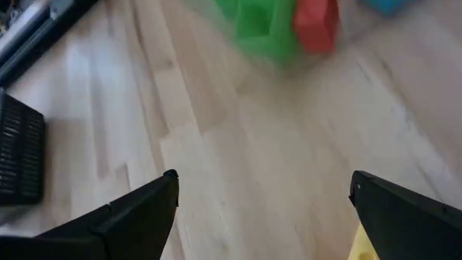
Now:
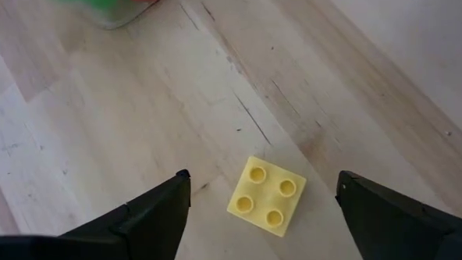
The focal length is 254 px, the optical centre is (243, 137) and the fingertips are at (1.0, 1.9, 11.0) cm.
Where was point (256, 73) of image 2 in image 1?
[445, 140]
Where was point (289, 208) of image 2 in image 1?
out of view
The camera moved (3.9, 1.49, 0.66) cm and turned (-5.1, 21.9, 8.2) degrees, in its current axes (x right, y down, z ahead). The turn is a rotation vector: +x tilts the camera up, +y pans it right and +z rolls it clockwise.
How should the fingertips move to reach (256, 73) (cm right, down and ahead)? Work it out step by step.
Match in image 1: (445, 140)
Lens distortion: small
With the camera's turn undone = (445, 140) rotated by (5.1, -21.9, -8.2) degrees = (317, 101)
Shift in x = 317 - 256 = 61 px
Pixels from centre = 317 - 243 = 74 px
Depth = (focal length * move right - pixels from centre * move ahead) / shift = (254 * 3.9 - 74 * 0.66) / 61 = (990.6 - 48.84) / 61 = 941.76 / 61 = 15.4 cm
Right of the camera = (x - centre x) * depth / focal length = (256 - 243) * 15.4 / 254 = 0.8 cm
Down from the camera = (y - centre y) * depth / focal length = (73 - 137) * 15.4 / 254 = -3.9 cm
From the fingertips = (right, down, depth) - fingertips = (0.8, -3.9, 15.4) - (1.0, 1.9, 11.0) = (-0.2, -5.8, 4.4) cm
Between the fingers? no
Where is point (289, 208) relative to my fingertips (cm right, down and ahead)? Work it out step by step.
Match in image 1: out of view, so can't triangulate
Depth by eye: about 13.4 cm
Right of the camera = (x - centre x) * depth / focal length = (289 - 243) * 13.4 / 254 = 2.4 cm
Down from the camera = (y - centre y) * depth / focal length = (208 - 137) * 13.4 / 254 = 3.7 cm
From the fingertips = (right, down, depth) - fingertips = (2.4, 3.7, 13.4) - (1.0, 1.9, 11.0) = (1.4, 1.8, 2.4) cm
Between the fingers? no
